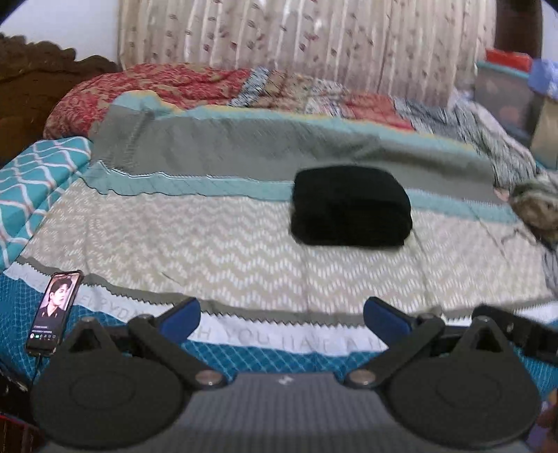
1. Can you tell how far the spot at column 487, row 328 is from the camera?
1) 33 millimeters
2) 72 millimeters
2
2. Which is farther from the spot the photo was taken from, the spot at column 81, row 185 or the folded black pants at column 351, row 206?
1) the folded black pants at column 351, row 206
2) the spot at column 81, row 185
2
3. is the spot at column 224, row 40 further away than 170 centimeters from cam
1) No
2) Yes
1
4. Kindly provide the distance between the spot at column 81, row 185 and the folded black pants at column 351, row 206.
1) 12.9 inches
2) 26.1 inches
2
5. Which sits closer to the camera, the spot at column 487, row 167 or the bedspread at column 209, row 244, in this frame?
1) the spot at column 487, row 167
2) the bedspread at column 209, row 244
2
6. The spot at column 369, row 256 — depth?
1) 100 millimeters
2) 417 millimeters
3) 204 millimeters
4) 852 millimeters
2
